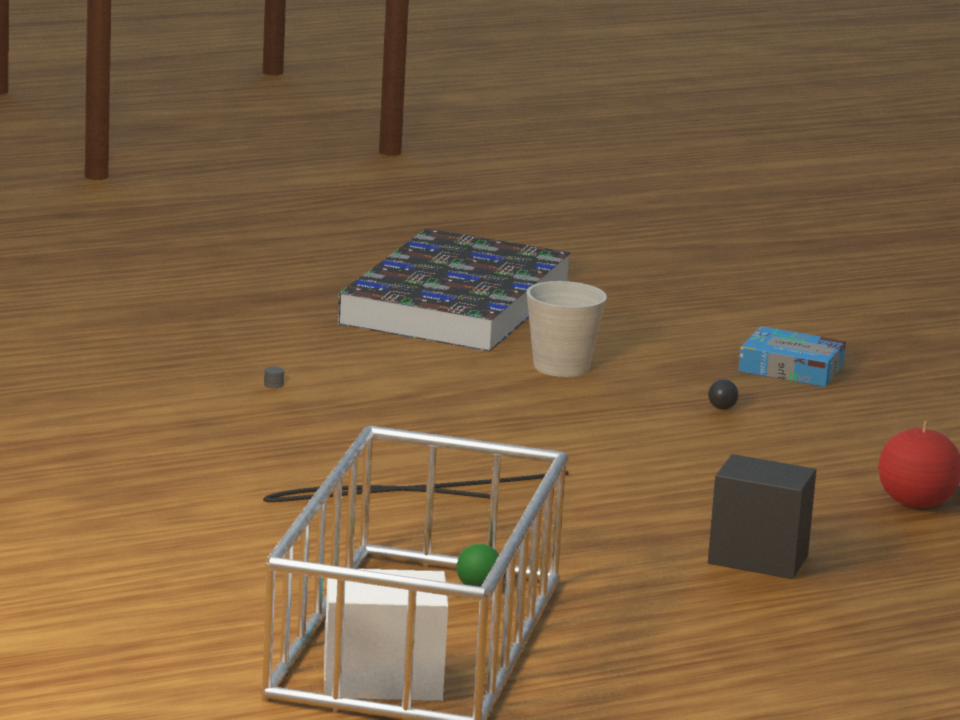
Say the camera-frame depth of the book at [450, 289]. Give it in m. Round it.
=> ~3.4 metres
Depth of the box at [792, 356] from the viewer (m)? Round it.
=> ~3.3 metres
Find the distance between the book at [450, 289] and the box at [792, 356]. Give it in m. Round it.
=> ~0.4 metres
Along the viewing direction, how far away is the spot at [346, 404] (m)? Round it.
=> ~3.1 metres
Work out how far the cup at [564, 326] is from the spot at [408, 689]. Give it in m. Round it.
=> ~0.8 metres
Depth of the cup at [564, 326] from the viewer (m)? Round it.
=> ~3.2 metres
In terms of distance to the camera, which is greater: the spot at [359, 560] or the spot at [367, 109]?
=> the spot at [367, 109]
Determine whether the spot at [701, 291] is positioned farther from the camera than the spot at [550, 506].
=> yes
